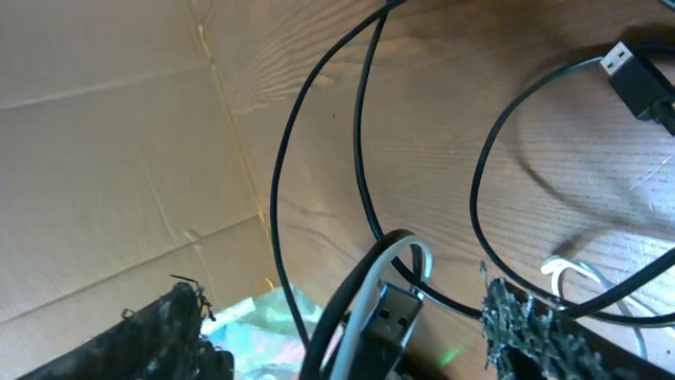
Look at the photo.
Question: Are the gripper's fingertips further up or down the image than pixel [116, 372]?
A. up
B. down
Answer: A. up

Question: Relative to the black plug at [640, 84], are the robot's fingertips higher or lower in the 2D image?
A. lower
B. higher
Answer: A. lower

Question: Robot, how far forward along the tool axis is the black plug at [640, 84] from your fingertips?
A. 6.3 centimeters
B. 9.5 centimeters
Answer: B. 9.5 centimeters

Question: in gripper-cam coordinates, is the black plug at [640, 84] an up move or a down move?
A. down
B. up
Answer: B. up

